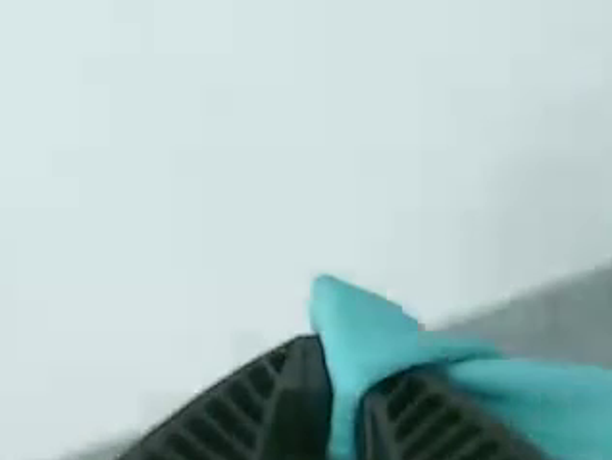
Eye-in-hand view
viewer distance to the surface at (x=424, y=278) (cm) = 61
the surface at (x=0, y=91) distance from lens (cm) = 52
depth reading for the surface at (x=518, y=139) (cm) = 57
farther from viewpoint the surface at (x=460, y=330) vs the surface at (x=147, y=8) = surface at (x=460, y=330)
